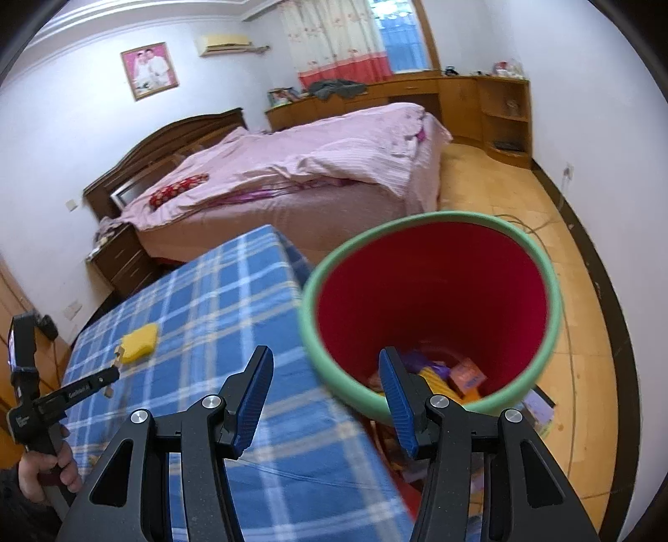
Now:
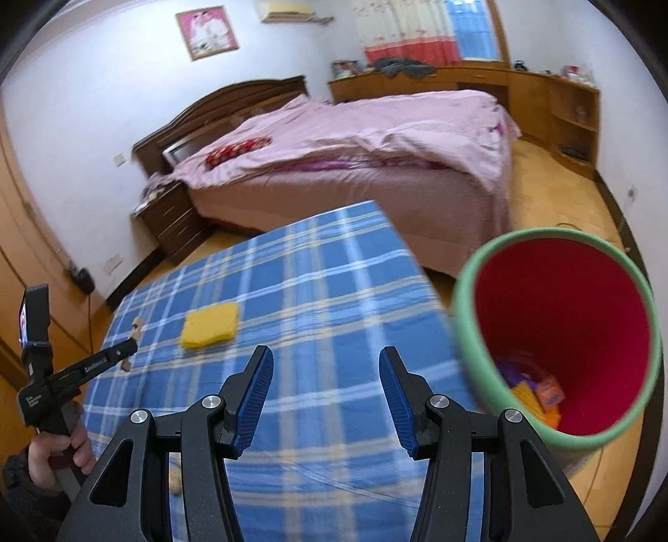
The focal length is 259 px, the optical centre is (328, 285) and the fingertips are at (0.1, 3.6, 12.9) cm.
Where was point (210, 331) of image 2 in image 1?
[136, 347]
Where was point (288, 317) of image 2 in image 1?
[189, 329]
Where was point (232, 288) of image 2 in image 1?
[156, 313]
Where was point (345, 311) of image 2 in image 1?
[228, 318]
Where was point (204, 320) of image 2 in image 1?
[133, 340]
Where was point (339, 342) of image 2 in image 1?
[221, 342]
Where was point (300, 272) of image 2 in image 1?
[203, 292]
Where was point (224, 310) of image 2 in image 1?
[148, 330]
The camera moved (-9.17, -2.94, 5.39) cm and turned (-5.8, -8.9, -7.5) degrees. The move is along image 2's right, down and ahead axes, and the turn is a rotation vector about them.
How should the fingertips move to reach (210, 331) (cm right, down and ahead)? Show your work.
Match in image 1: (136, 347)
Lens distortion: too large to triangulate
Depth by eye ≈ 26.9 cm
Right of the camera ≈ -13.4 cm
Down from the camera ≈ 5.2 cm
From the fingertips = (right, down, depth) − fingertips = (-13.4, 5.2, 26.9) − (0.1, 3.6, 12.9) = (-13.5, 1.6, 14.0) cm
Between the fingers? no
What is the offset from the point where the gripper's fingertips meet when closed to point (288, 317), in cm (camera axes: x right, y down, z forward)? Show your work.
Match in image 1: (189, 329)
Lens distortion: too large to triangulate
Depth by eye ≈ 27.1 cm
Right of the camera = (x − centre x) × depth / focal length = (288 − 328) × 27.1 / 259 = -4.2 cm
Down from the camera = (y − centre y) × depth / focal length = (317 − 285) × 27.1 / 259 = 3.3 cm
From the fingertips = (right, down, depth) − fingertips = (-4.2, 3.3, 27.1) − (0.1, 3.6, 12.9) = (-4.3, -0.3, 14.2) cm
Between the fingers? no
